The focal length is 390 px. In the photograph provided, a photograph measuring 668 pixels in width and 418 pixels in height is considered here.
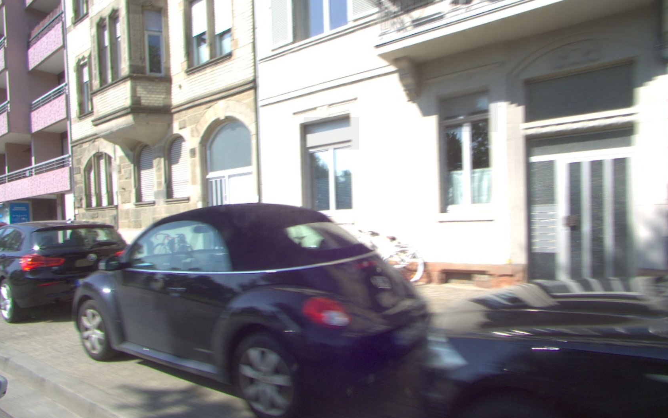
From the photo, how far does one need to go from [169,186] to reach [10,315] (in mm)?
6808

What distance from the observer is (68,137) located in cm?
1983

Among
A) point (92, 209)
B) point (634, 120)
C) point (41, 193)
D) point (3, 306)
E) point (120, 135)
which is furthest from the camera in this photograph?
point (41, 193)

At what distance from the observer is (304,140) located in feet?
29.5

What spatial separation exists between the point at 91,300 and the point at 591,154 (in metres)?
6.86

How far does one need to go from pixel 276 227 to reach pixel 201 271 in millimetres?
667

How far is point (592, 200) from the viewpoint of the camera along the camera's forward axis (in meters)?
5.79

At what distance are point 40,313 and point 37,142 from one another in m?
16.8

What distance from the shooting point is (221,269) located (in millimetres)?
2978

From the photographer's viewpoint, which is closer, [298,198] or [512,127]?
[512,127]

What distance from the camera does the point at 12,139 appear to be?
69.1 ft

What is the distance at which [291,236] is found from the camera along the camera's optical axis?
3115mm

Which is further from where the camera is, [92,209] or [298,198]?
[92,209]

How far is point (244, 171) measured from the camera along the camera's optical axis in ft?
33.4

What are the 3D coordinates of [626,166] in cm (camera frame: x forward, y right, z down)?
(554, 429, -60)

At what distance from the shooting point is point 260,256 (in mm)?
2904

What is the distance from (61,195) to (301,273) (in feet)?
72.1

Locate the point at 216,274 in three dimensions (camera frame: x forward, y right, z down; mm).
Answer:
(3006, -892, 485)

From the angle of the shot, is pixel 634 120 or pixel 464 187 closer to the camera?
pixel 634 120

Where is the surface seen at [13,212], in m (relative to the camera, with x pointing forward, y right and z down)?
(22.13, -17.43, 0.19)

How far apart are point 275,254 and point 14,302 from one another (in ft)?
16.8

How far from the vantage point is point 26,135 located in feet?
66.8

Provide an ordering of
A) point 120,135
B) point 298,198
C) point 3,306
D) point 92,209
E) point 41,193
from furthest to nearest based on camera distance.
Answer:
point 41,193, point 92,209, point 120,135, point 298,198, point 3,306
